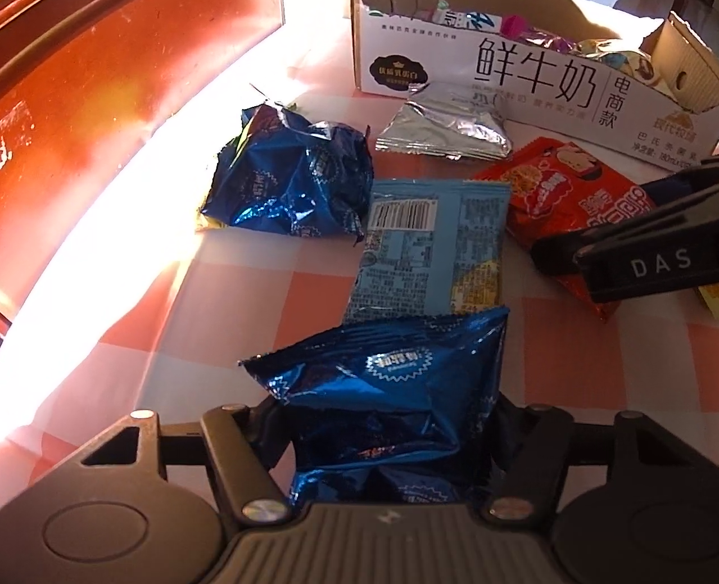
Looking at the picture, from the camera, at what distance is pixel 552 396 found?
0.549 ft

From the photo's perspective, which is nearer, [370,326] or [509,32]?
[370,326]

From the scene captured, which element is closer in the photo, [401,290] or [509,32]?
[401,290]

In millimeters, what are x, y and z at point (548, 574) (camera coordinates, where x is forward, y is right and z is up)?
(43, 25, -39)

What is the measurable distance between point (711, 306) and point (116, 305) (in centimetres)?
33.4

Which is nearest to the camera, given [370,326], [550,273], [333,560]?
[333,560]

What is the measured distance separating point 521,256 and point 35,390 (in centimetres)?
26.9

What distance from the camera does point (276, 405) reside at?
0.112m

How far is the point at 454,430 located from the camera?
0.101 m

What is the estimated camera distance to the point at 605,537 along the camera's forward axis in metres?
0.046

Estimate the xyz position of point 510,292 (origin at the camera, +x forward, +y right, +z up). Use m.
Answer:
(0.195, 0.073, 0.000)

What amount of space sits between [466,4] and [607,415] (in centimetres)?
41.0

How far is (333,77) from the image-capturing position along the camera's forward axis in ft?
1.029

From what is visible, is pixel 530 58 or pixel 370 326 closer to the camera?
pixel 370 326

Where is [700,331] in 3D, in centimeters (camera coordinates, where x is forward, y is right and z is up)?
(18.4, 19.8, -2.4)

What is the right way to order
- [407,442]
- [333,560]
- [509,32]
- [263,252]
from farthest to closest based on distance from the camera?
[509,32] → [263,252] → [407,442] → [333,560]

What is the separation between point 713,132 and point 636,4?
7.729 ft

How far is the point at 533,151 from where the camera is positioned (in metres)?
0.207

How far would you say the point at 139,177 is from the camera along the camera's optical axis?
252mm

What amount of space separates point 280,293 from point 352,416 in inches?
4.07

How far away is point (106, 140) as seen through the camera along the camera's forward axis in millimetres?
238

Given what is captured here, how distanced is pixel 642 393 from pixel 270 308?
18.5cm

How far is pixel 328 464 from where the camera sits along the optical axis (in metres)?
0.104
